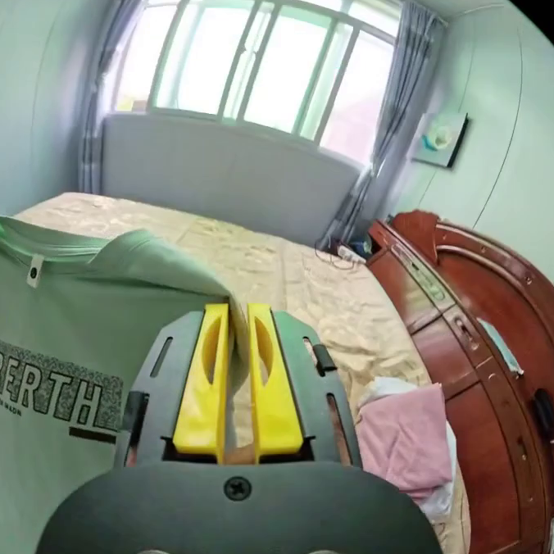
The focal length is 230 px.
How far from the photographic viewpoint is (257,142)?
5.725 feet

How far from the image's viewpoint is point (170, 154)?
1719mm

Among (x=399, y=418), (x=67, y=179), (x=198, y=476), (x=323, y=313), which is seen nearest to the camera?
(x=198, y=476)

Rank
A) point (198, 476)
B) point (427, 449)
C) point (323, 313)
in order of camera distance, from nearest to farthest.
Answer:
point (198, 476) → point (427, 449) → point (323, 313)

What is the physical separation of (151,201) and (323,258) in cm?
160.9

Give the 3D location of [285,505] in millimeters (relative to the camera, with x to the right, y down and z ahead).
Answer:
(4, 49, 34)

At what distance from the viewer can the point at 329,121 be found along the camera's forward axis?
174.6cm

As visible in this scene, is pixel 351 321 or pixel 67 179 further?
pixel 67 179

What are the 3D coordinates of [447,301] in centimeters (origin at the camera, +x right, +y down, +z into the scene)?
(77.6, 7.9, 88.8)

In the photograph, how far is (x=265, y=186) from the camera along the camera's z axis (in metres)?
1.892

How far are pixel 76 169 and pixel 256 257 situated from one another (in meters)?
2.127

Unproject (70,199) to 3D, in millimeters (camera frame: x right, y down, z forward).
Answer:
(-1320, -585, 1080)

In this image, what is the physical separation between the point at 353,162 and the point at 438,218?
3.055 ft

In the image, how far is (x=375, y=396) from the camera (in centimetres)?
54.9

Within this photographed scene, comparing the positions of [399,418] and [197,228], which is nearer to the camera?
[399,418]

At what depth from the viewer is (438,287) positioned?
96.7 cm

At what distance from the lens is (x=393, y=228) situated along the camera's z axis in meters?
1.575

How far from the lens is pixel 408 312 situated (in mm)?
1031

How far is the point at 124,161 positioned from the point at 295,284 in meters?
1.951

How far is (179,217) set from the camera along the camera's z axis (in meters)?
1.268

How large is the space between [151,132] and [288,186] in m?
1.299

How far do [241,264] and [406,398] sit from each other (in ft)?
2.737

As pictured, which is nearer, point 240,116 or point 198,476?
point 198,476
